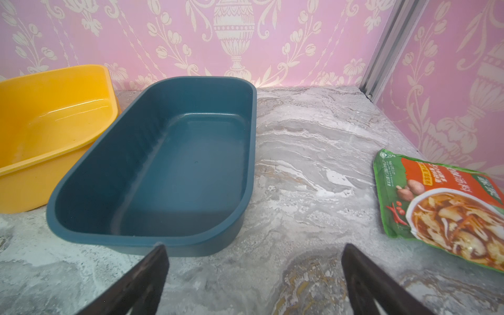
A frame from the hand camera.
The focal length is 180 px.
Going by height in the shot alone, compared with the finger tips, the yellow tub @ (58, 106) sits higher.
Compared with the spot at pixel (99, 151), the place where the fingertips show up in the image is lower.
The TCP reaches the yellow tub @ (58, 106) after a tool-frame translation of 35.2 cm left, 1.3 cm up and 26.6 cm forward.
